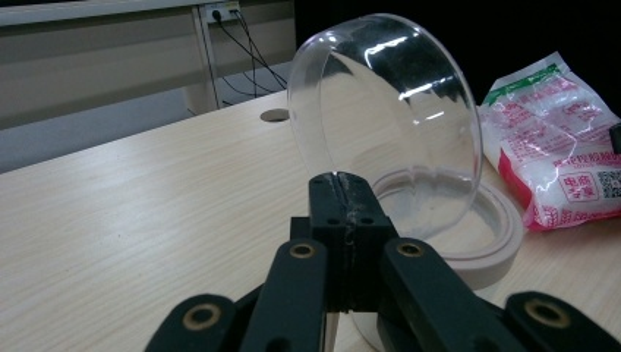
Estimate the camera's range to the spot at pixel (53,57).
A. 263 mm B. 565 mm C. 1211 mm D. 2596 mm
C.
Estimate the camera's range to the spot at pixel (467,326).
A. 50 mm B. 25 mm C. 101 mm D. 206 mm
A.
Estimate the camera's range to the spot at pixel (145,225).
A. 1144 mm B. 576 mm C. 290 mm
C.
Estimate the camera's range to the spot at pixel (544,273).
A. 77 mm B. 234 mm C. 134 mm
B.
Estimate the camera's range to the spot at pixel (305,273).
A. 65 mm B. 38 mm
A.
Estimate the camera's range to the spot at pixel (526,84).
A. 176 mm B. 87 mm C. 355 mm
C.
